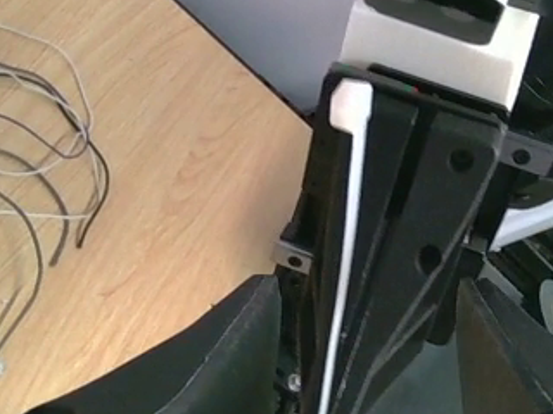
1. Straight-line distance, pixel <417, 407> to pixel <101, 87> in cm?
44.4
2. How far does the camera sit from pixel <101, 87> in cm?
61.9
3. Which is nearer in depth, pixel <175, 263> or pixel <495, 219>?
pixel <495, 219>
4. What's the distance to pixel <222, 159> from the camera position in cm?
68.4
